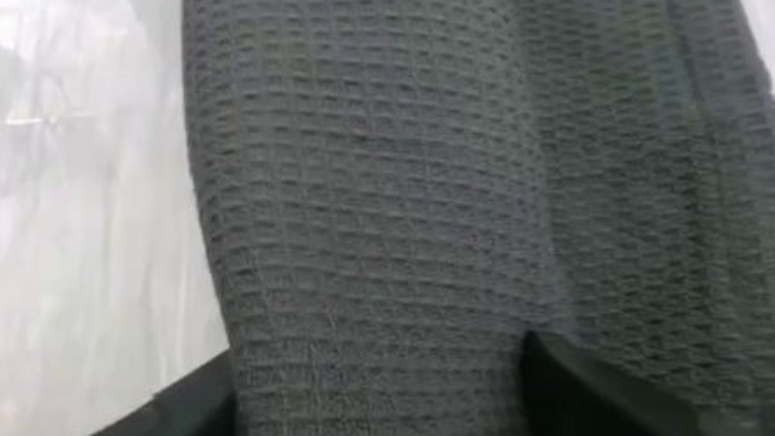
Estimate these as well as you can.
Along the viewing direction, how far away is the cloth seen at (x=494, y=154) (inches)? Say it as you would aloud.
Four inches.
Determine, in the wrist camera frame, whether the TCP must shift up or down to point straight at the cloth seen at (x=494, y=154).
Up.
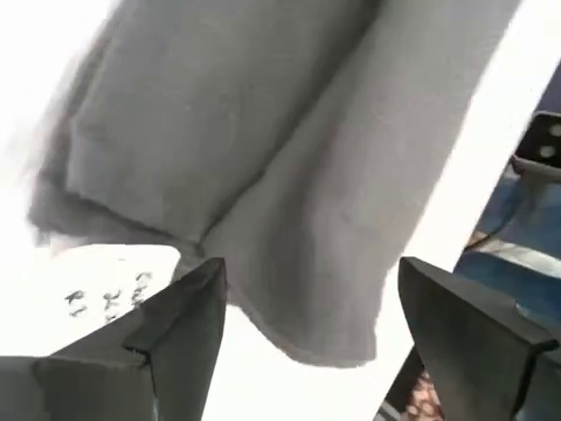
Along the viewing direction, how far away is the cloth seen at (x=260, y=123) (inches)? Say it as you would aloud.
Six inches.
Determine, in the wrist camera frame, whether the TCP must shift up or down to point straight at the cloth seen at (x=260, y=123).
Up.
